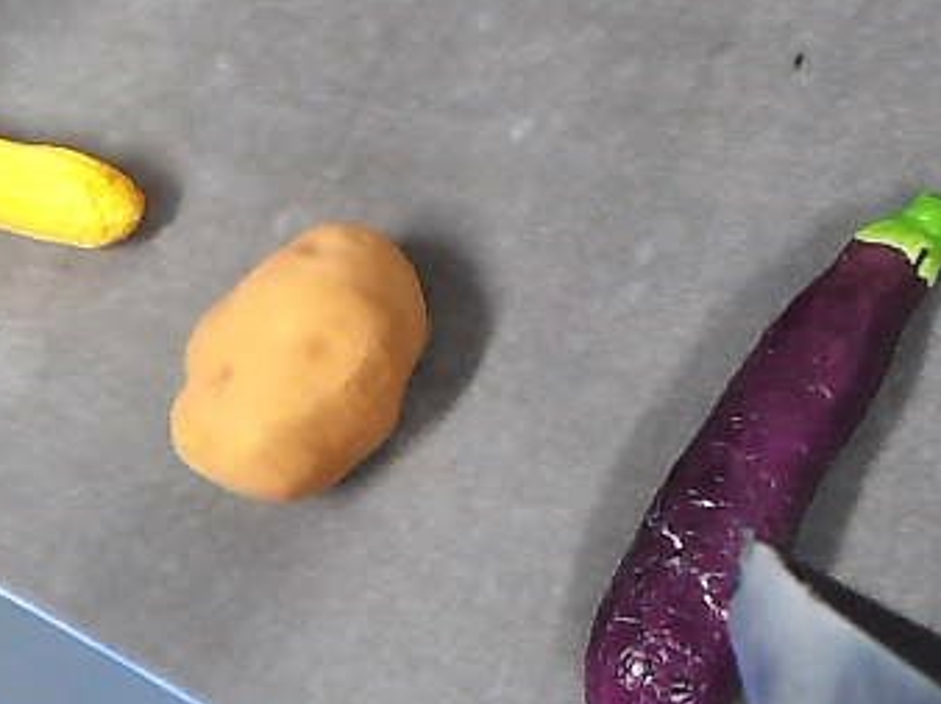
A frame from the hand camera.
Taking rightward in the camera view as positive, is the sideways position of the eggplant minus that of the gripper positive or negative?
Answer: Positive
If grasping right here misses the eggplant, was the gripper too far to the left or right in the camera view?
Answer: Left
